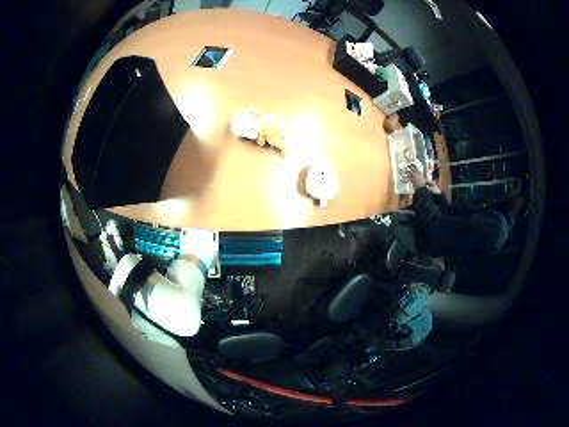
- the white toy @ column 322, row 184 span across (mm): 125
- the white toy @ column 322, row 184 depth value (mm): 424
